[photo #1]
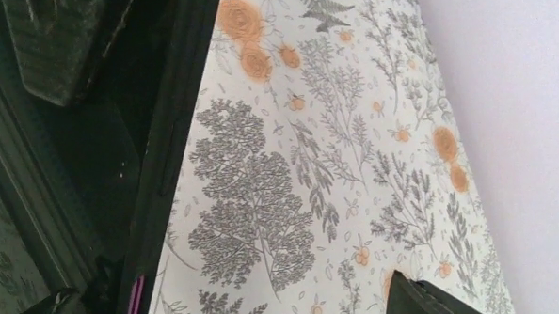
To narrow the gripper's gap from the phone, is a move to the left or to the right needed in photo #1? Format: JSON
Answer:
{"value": "left"}
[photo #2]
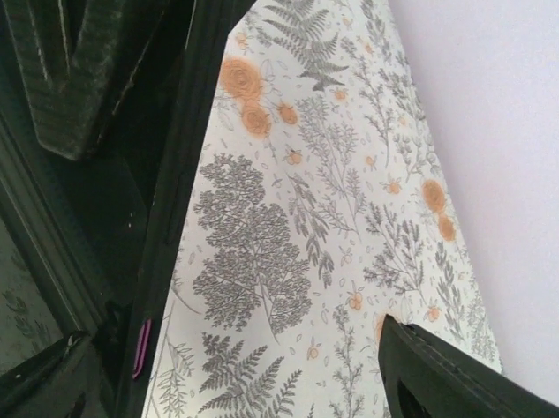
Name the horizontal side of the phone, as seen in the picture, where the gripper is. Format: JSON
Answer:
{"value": "right"}
